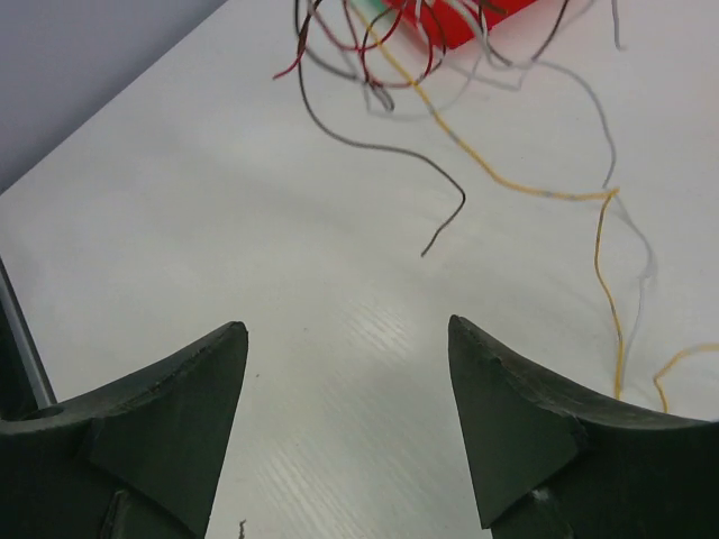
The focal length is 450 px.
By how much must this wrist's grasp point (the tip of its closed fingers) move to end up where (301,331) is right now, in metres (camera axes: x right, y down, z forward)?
(-0.036, 0.022, 0.158)

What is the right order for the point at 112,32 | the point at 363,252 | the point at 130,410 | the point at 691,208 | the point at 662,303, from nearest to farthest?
the point at 130,410
the point at 662,303
the point at 691,208
the point at 363,252
the point at 112,32

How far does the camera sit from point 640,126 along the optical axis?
0.296m

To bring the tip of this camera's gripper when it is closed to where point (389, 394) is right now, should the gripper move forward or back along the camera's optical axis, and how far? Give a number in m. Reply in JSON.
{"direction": "forward", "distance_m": 0.115}

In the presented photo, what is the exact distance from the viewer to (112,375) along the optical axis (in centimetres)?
34.8

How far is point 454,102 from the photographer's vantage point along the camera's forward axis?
1.209ft

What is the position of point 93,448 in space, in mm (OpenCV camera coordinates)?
(-40, 26, 66)

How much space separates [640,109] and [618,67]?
1.88 inches

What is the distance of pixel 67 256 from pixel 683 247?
1.724 ft

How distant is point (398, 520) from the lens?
228 mm

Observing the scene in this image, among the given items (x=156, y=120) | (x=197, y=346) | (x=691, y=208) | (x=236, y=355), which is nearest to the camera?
(x=197, y=346)

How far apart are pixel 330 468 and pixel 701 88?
0.344m

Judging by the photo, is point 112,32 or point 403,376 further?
point 112,32

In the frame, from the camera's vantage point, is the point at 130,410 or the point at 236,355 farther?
the point at 236,355

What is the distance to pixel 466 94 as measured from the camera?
0.368 m

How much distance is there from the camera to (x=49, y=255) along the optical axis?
46.5 centimetres

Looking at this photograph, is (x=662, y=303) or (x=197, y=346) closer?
(x=197, y=346)

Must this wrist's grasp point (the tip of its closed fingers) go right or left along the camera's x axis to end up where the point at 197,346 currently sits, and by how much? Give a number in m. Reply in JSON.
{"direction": "left", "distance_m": 0.038}

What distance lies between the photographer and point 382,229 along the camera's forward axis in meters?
0.327

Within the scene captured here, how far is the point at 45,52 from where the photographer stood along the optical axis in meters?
0.551

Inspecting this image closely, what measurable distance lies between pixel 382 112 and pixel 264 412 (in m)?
0.269

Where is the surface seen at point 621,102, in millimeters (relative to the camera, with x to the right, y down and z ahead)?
(184, -120, 311)

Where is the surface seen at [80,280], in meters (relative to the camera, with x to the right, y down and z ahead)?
(-0.272, 0.007, 0.425)

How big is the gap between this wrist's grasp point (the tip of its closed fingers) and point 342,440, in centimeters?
13.6

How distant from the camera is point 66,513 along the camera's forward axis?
0.205 feet

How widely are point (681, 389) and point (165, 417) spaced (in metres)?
0.233

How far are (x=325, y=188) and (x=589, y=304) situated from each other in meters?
0.219
